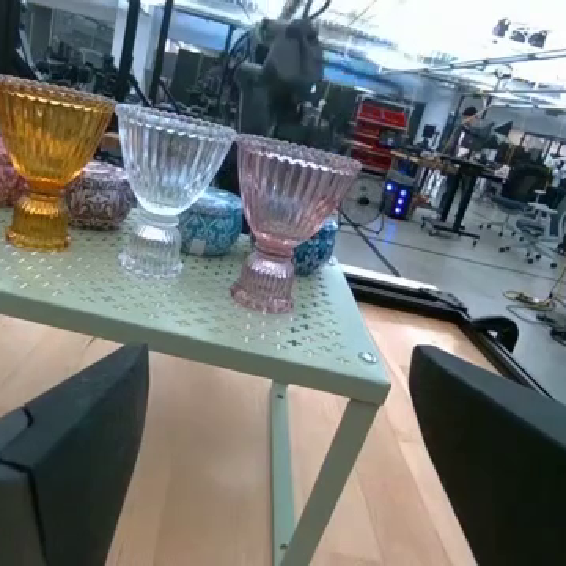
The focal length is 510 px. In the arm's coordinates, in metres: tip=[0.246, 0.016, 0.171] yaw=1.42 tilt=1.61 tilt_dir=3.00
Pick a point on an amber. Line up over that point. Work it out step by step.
Amber: at (46, 150)
Spot straight below the gripper: below the picture
Offset right in the picture ≈ -0.117 m
Offset up in the picture ≈ 0.177 m
Picture right, in the arm's axes = (cos(yaw), sin(yaw)) = (cos(1.42), sin(1.42)) = (0.150, 0.989)
Picture up, in the arm's axes = (-sin(yaw), cos(yaw)) = (-0.989, 0.150)
Move = offset right × picture right + offset up × picture up = -0.117 × (0.150, 0.989) + 0.177 × (-0.989, 0.150) = (-0.193, -0.089) m
New position = tip + move = (0.246, 0.016) + (-0.193, -0.089) = (0.053, -0.073) m
Distance to move = √((-0.193)² + (-0.089)²) = 0.213 m
Lined up already (within 0.02 m)? 0.213 ≥ 0.02, so no
